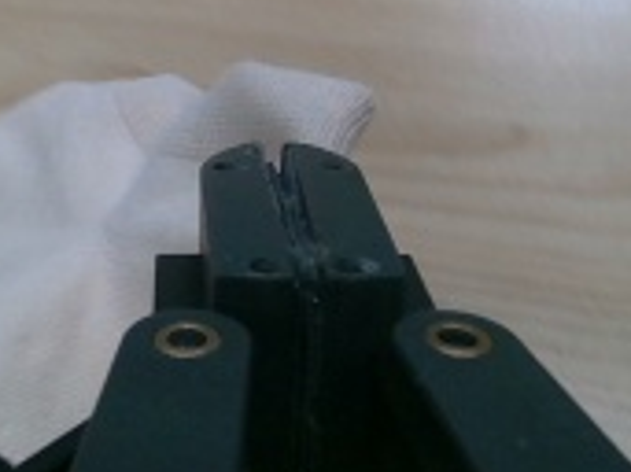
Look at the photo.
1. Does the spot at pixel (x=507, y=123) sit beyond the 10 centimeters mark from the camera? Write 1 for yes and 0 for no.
1
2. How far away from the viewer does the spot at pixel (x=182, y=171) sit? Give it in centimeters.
Approximately 16.5 centimeters.
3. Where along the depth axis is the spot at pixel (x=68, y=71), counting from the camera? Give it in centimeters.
Approximately 18.7 centimeters.
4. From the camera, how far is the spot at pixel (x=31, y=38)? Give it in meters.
Approximately 0.193 meters.
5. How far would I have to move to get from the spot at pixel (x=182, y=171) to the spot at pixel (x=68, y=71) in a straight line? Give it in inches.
Approximately 1.9 inches.
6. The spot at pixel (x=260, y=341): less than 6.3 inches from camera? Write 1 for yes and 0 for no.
1
